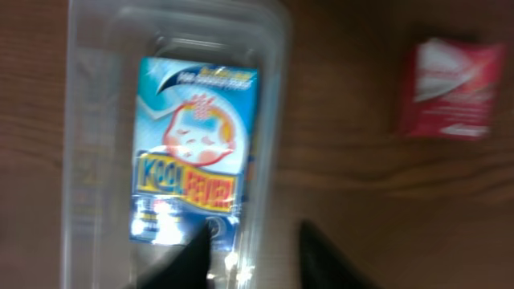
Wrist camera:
1. For a robot that picked up the blue packet at (197, 96), which way would it carry it to reach the red packet at (454, 67), left or right in the frame?
right
2. Is the blue packet at (197, 96) narrow enough for fingers limited to a 20 cm opening? Yes or no?
Yes
3. To bring the red packet at (454, 67) to the container at (230, 33), is the motion to the right or to the left in the image?
left
4. Which way does the blue packet at (197, 96) have to go in the picture to reach the container at (230, 33)? Up or down?
up
